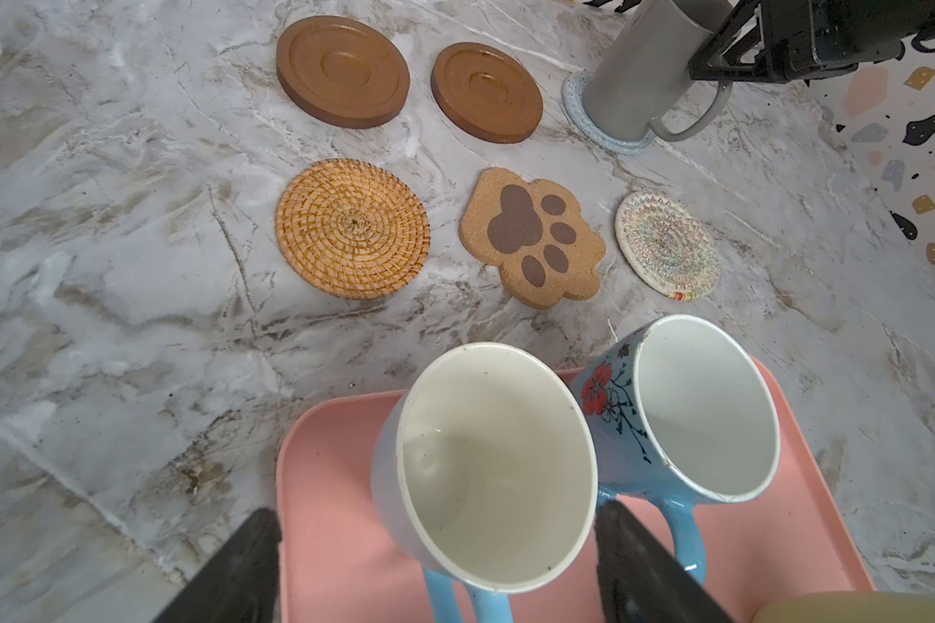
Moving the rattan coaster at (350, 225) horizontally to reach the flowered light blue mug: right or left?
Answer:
right
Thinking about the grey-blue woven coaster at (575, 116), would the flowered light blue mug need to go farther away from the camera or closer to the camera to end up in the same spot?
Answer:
farther
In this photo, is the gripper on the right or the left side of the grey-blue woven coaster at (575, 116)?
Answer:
left
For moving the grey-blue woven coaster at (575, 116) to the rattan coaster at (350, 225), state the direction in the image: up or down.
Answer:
down
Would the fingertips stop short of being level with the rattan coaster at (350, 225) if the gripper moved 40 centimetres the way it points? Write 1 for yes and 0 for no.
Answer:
0
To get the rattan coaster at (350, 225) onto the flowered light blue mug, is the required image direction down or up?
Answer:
down
